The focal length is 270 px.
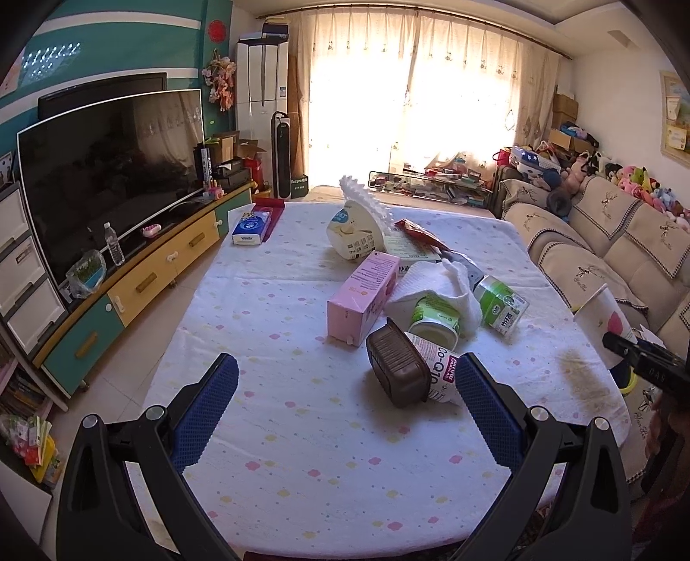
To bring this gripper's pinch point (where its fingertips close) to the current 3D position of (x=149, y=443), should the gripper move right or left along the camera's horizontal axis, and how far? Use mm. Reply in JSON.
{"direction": "left", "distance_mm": 51}

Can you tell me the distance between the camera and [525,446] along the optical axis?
5.1 cm

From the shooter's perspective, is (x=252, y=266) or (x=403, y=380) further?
(x=252, y=266)

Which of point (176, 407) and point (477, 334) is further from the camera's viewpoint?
point (477, 334)

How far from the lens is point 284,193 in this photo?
97.63 inches

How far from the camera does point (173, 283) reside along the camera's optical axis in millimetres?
1476

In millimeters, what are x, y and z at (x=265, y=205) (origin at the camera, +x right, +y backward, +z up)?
(-162, -529, 166)

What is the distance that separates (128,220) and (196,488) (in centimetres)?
169.1

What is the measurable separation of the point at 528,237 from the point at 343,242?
168.1cm

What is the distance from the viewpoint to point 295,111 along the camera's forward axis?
2402 millimetres

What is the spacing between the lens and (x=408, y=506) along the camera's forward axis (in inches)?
5.71

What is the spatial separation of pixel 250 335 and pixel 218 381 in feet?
0.67

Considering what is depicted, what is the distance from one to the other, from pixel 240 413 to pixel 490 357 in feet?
0.88

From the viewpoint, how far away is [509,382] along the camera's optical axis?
234 mm

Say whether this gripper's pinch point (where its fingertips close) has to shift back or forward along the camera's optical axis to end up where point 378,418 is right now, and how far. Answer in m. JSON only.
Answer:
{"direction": "forward", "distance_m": 0.081}

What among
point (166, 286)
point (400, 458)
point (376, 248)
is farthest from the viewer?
point (166, 286)

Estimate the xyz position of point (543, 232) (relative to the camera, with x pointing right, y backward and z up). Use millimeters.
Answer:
(1303, -1337, 337)

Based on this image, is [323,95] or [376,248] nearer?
[376,248]

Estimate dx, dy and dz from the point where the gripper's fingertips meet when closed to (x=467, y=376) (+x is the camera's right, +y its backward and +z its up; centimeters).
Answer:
(5.0, 3.7, -0.2)

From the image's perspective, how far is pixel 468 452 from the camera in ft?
0.59

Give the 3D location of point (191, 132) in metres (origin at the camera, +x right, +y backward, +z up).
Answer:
(-1.139, -1.517, 1.143)

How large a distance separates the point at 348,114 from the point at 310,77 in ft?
2.00

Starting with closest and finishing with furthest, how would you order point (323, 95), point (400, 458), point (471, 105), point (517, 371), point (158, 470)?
1. point (158, 470)
2. point (400, 458)
3. point (517, 371)
4. point (471, 105)
5. point (323, 95)

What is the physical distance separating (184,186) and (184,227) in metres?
0.47

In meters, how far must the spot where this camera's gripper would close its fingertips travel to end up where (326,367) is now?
0.14

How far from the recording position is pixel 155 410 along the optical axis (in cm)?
6.1

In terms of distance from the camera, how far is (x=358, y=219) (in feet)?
1.21
